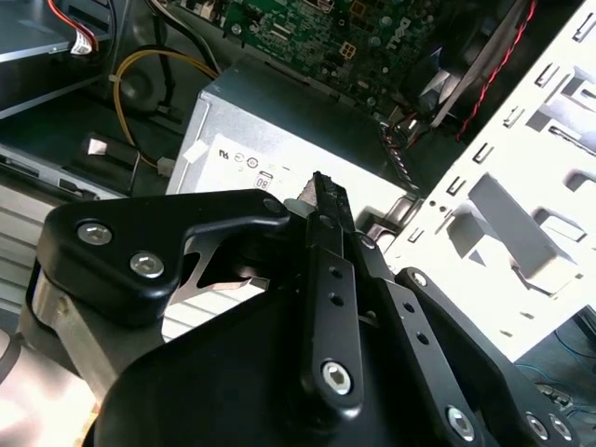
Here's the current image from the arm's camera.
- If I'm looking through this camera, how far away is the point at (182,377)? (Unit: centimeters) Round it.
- I'd say 6 centimeters.
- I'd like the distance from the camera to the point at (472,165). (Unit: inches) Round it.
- Roughly 8 inches from the viewpoint.
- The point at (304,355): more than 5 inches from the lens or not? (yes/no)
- No.
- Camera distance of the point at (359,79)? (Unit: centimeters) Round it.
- 32 centimeters, roughly.
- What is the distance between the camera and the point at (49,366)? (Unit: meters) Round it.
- Roughly 0.39 meters.
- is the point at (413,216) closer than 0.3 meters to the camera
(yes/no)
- Yes.
